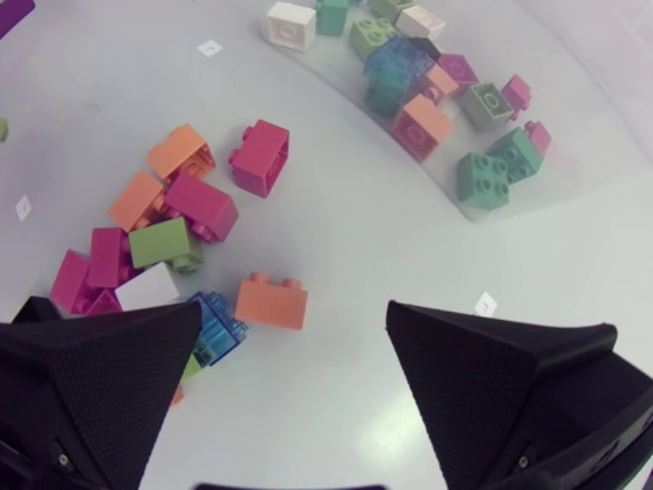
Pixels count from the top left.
### Can you tell how far the orange brick near [271, 300] is from the camera?
About 0.138 m.

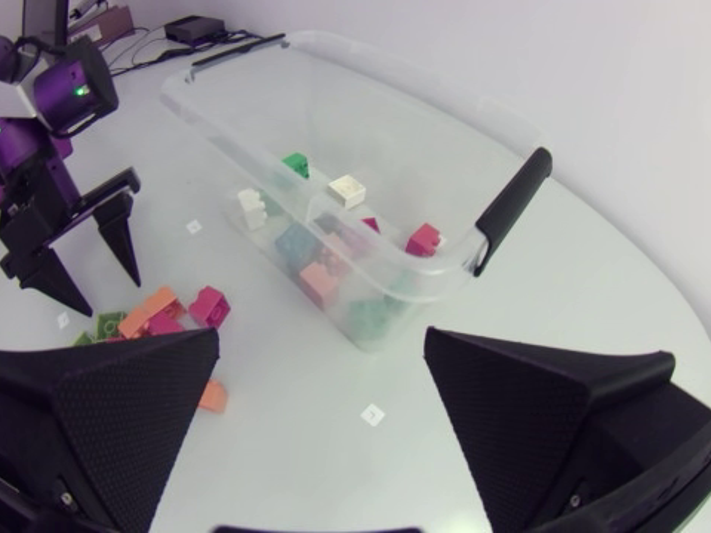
### Can you tell how far the container near [449, 222] is from the camera?
About 0.322 m.

